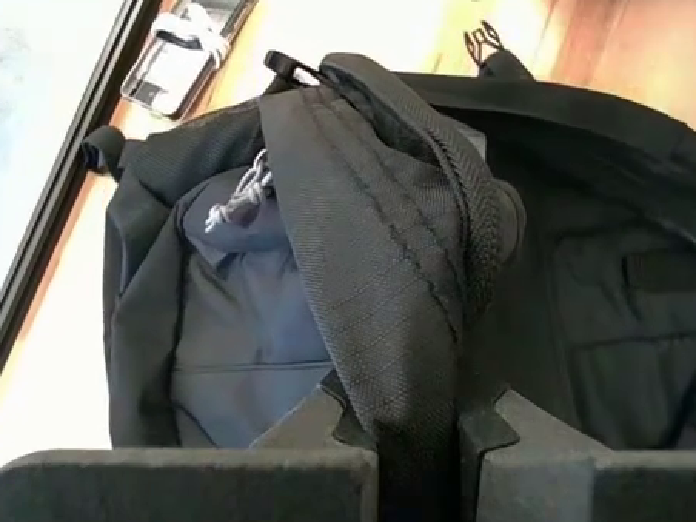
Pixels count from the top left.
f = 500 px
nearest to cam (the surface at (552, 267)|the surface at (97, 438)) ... the surface at (552, 267)
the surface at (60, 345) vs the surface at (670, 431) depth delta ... 182 mm
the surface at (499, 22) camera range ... 391 mm
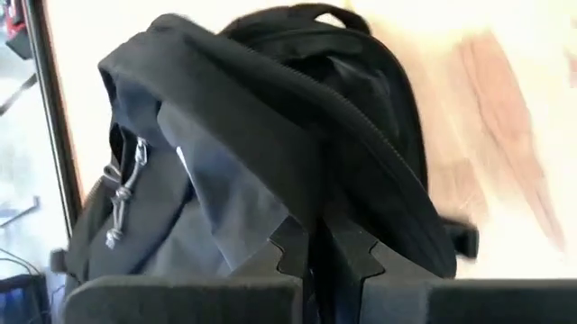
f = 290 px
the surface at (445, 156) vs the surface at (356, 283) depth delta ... 178 mm
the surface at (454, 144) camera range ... 236 mm
